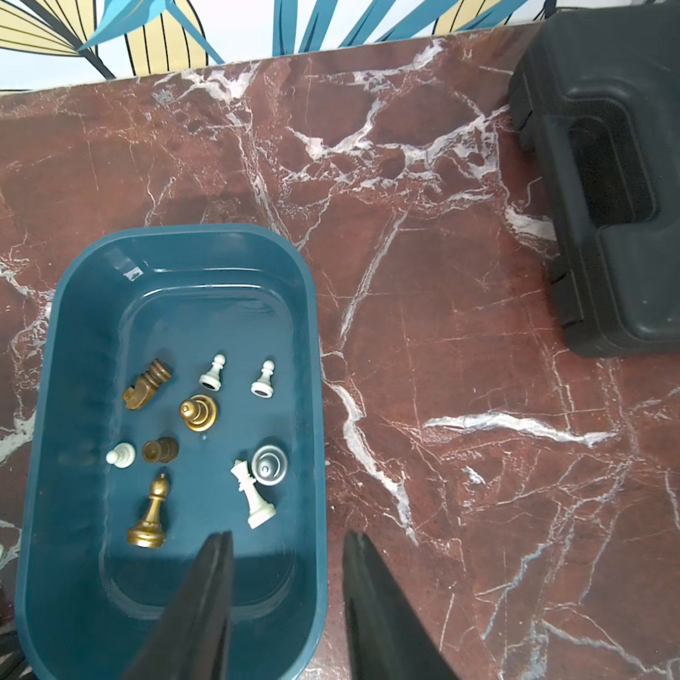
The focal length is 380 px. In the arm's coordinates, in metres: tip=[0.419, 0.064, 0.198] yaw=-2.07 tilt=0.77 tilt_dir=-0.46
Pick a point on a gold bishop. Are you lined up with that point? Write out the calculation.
Gold bishop: at (150, 513)
Going straight down, the gripper lands at: (296, 496)
Gap right in the picture ≈ -0.099 m
Gap up in the picture ≈ -0.011 m
Picture right, in the arm's axes = (cos(yaw), sin(yaw)) = (cos(-2.07), sin(-2.07)) = (-0.479, -0.878)
Picture up, in the arm's axes = (-sin(yaw), cos(yaw)) = (0.878, -0.479)
Move = gap right × picture right + gap up × picture up = -0.099 × (-0.479, -0.878) + (-0.011) × (0.878, -0.479) = (0.038, 0.092) m
Goal = tip + move = (0.419, 0.064) + (0.038, 0.092) = (0.457, 0.156) m
Distance to move = √(0.038² + 0.092²) = 0.100 m
Lined up (within 0.02 m)? 0.100 ≥ 0.02, so no
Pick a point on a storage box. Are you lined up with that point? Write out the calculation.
Storage box: at (69, 412)
Going straight down, the gripper lands at: (296, 496)
Gap right in the picture ≈ -0.145 m
Gap up in the picture ≈ 0.049 m
Picture right, in the arm's axes = (cos(yaw), sin(yaw)) = (cos(-2.07), sin(-2.07)) = (-0.479, -0.878)
Picture up, in the arm's axes = (-sin(yaw), cos(yaw)) = (0.878, -0.479)
Move = gap right × picture right + gap up × picture up = -0.145 × (-0.479, -0.878) + 0.049 × (0.878, -0.479) = (0.112, 0.104) m
Goal = tip + move = (0.419, 0.064) + (0.112, 0.104) = (0.531, 0.168) m
Distance to move = √(0.112² + 0.104²) = 0.153 m
Lined up (within 0.02 m)? 0.153 ≥ 0.02, so no
